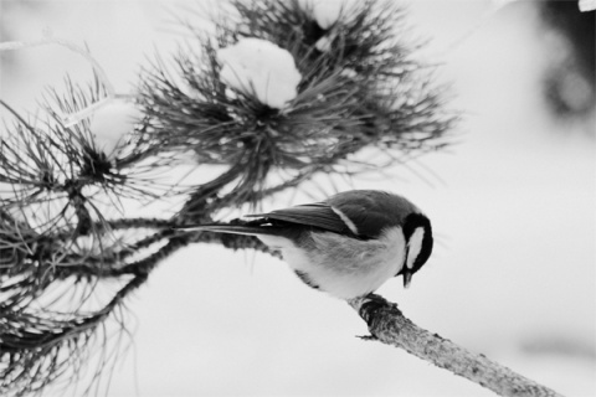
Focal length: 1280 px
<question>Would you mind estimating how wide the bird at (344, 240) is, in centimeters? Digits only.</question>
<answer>5.4</answer>
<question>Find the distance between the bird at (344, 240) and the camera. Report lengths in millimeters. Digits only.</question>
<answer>663</answer>
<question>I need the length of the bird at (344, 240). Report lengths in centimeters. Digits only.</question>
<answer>13.0</answer>
